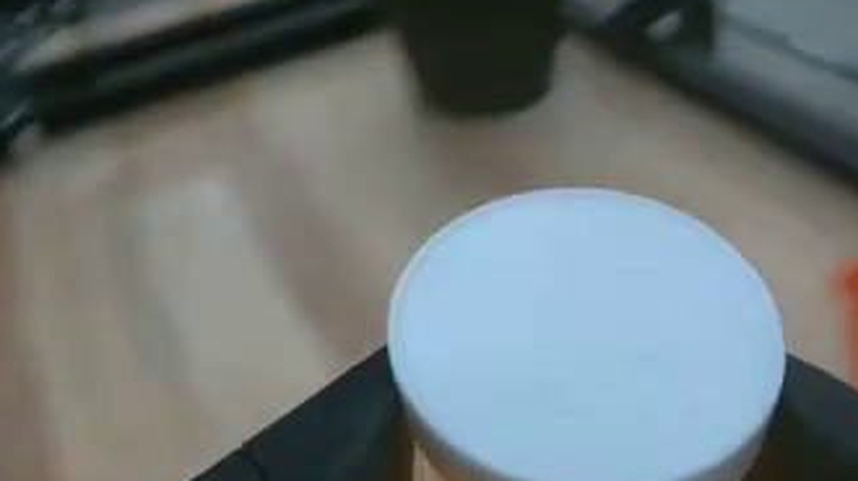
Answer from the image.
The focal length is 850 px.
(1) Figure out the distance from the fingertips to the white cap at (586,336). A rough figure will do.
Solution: 2 cm
